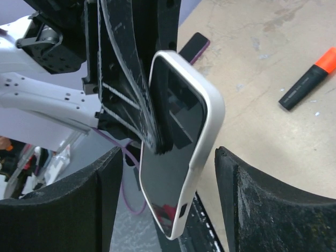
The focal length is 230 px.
In this image, is the orange cap near 331,59 less than 6 inches from the tips of the fingers? (yes/no)
Answer:
No
